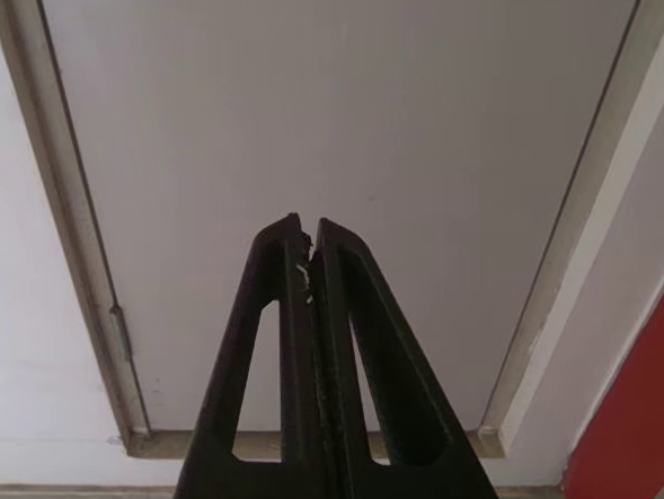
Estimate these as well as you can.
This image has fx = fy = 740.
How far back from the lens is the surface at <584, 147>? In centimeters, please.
78.1 centimeters

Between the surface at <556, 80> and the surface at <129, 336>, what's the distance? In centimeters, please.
59.3 centimeters

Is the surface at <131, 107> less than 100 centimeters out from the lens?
Yes

